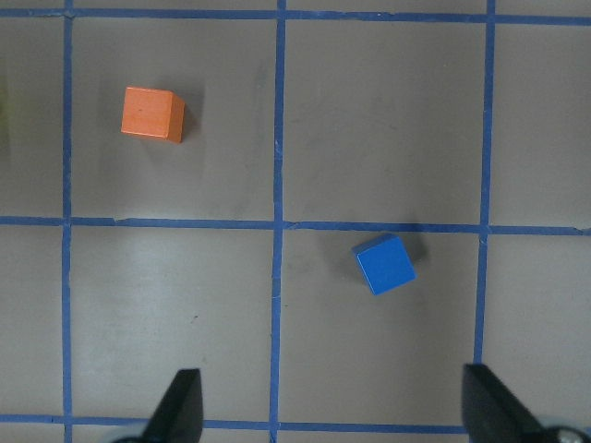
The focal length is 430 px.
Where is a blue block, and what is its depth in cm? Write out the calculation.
Pixel: (382, 257)
Opposite edges: (363, 272), (407, 253)
Size in the image = sqrt((407 - 363)**2 + (272 - 253)**2) = 48 px
Actual size ~ 5.0 cm
Distance = focal length * actual size / size in the image = 430 * 5.0 / 48 = 44.8 cm
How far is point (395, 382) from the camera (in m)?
0.51
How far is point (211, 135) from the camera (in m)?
0.49
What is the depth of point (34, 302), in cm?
50.5
